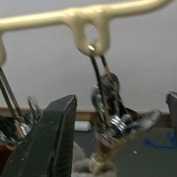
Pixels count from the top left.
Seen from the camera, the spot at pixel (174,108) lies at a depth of 10cm.
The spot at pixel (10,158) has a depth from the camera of 7cm.
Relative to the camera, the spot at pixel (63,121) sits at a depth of 8cm.
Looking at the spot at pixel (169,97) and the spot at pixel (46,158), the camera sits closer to the spot at pixel (46,158).
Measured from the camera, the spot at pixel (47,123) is 8cm away.
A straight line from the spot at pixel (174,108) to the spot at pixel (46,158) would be 6cm long.
